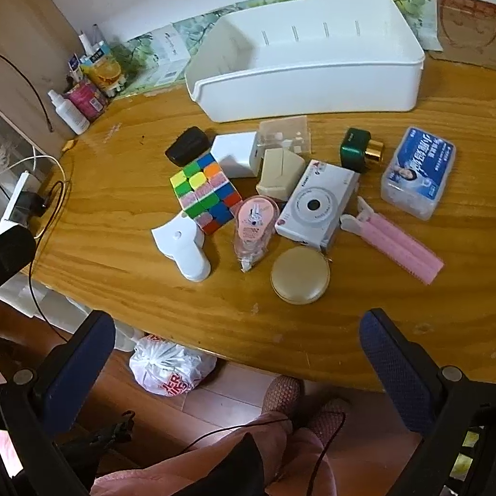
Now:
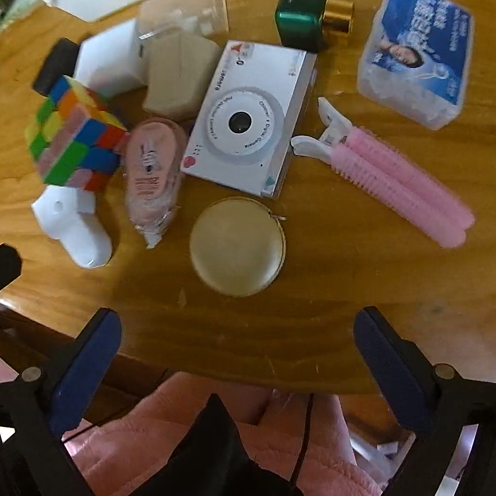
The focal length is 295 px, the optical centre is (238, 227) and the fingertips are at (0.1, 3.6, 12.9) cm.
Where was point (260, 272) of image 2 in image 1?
[313, 289]
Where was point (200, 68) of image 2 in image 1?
[293, 172]
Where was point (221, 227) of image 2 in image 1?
[293, 261]
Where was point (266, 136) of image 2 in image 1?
[327, 213]
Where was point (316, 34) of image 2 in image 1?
[361, 162]
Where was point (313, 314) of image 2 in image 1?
[341, 324]
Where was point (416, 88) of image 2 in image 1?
[412, 193]
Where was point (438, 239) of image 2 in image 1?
[421, 278]
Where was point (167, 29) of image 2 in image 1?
[273, 144]
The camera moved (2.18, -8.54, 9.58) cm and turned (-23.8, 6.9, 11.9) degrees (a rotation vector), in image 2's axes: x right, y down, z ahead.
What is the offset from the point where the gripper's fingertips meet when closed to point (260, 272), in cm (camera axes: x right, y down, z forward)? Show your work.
Same point in image 1: (313, 289)
Lens distortion: small
Corrected for the turn = (313, 289) rotated by (23.8, -6.9, -11.9) degrees = (275, 152)
Parallax in y = 152 - 272 = -120 px
Pixels from centre = 152 - 227 = -75 px
Depth = (focal length * move down - pixels from centre * move ahead) / parallax = (295 * (-8.54) - (-75) * 9.58) / (-120) = (-2519.3 - (-718.5)) / (-120) = -1800.8 / (-120) = 15.0 cm
Right of the camera = (x - centre x) * depth / focal length = (260 - 238) * 15.0 / 295 = 1.1 cm
Down from the camera = (y - centre y) * depth / focal length = (272 - 227) * 15.0 / 295 = 2.3 cm
From the fingertips = (right, down, depth) - fingertips = (1.1, 2.3, 15.0) - (0.1, 3.6, 12.9) = (1.0, -1.3, 2.1) cm
If I closed now, would that point be between the fingertips? no
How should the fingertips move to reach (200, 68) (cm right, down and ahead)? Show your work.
Same point in image 1: (293, 172)
Lens distortion: too large to triangulate
Estimated depth: about 15.8 cm
Right of the camera: about -2.3 cm
Down from the camera: about -9.6 cm
From the fingertips = (right, down, depth) - fingertips = (-2.3, -9.6, 15.8) - (0.1, 3.6, 12.9) = (-2.4, -13.2, 2.9) cm
If I closed now, would that point be between the fingertips? no
